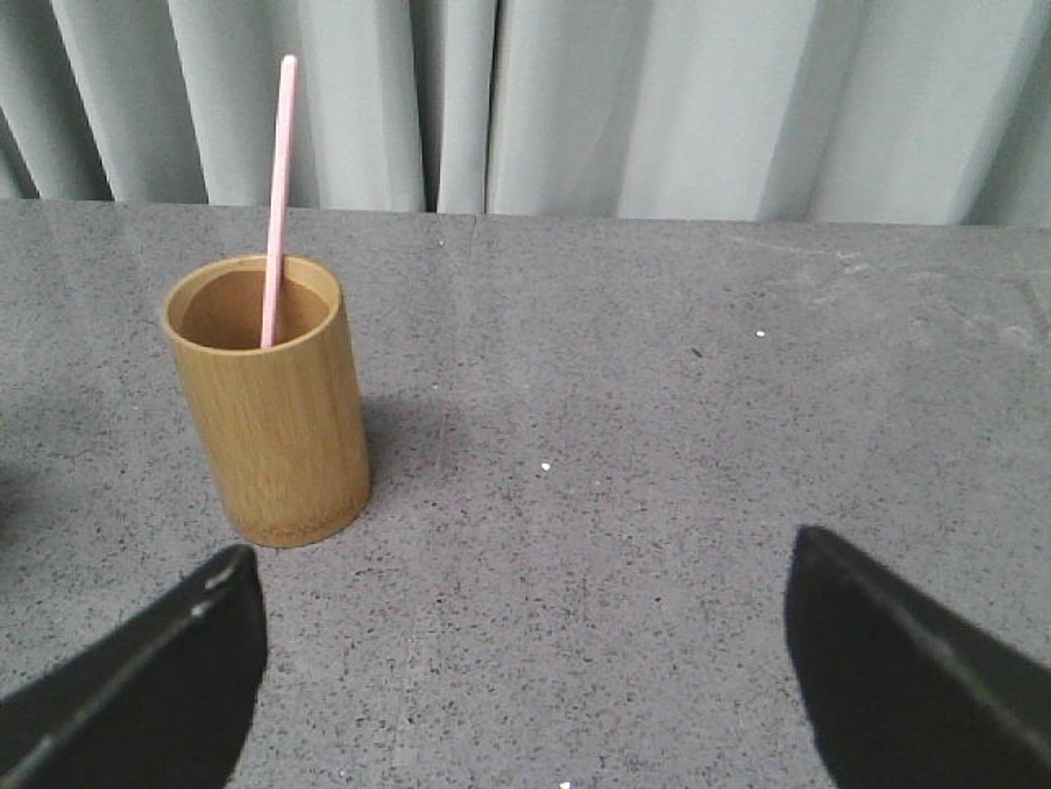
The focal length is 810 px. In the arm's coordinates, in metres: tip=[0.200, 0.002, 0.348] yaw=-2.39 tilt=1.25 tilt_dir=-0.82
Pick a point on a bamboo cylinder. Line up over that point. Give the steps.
Bamboo cylinder: at (275, 411)
Spot straight below the gripper: below the picture
Offset right in the picture ≈ -0.116 m
Offset up in the picture ≈ 0.197 m
Picture right, in the arm's axes = (cos(yaw), sin(yaw)) = (cos(-2.39), sin(-2.39)) = (-0.731, -0.683)
Picture up, in the arm's axes = (-sin(yaw), cos(yaw)) = (0.683, -0.731)
Move = offset right · picture right + offset up · picture up = -0.116 · (-0.731, -0.683) + 0.197 · (0.683, -0.731) = (0.219, -0.065) m
Goal = tip + move = (0.200, 0.002) + (0.219, -0.065) = (0.419, -0.063) m
Distance to move = √(0.219² + (-0.065)²) = 0.228 m
Lined up before the move (within 0.02 m)? 0.228 ≥ 0.02, so no
